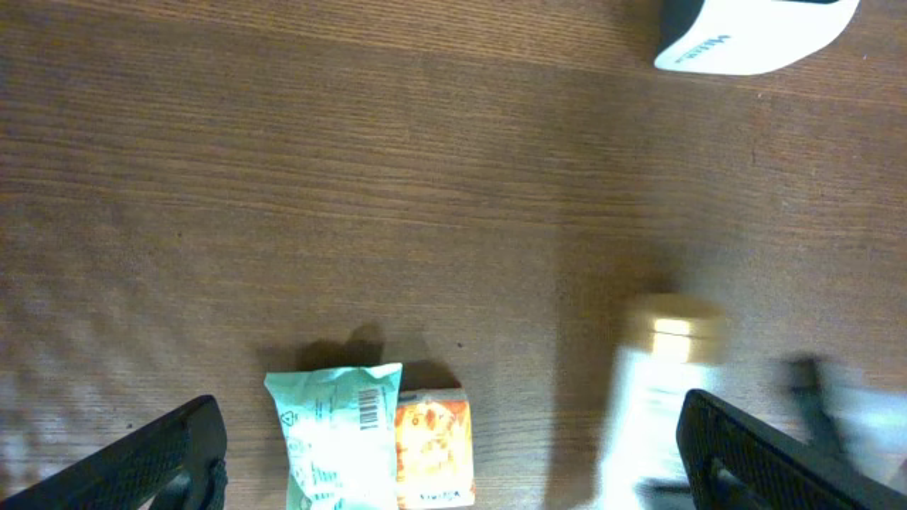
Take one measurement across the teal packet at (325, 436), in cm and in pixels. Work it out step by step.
Actual span ≈ 6.4 cm
Endpoints: (285, 436), (394, 436)
Span in pixels = 394 − 285 = 109 px
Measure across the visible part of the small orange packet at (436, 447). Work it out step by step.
Actual span ≈ 4.7 cm
Endpoints: (397, 449), (471, 447)
Span in pixels = √((471 − 397)² + (449 − 447)²) = 74 px
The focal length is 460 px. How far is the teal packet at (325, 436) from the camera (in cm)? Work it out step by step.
Distance from the camera = focal length × actual span / span in pixels = 460 × 6.4 / 109 = 27.0 cm
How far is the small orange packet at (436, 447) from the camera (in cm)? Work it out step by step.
Distance from the camera = focal length × actual span / span in pixels = 460 × 4.7 / 74 = 29.2 cm
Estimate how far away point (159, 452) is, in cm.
7.4
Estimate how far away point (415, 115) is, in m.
0.284
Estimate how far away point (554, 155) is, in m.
0.300
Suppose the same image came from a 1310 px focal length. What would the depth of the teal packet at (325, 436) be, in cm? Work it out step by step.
Distance from the camera = focal length × actual span / span in pixels = 1310 × 6.4 / 109 = 76.9 cm
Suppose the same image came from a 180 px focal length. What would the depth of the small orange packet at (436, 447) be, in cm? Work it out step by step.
Distance from the camera = focal length × actual span / span in pixels = 180 × 4.7 / 74 = 11.4 cm
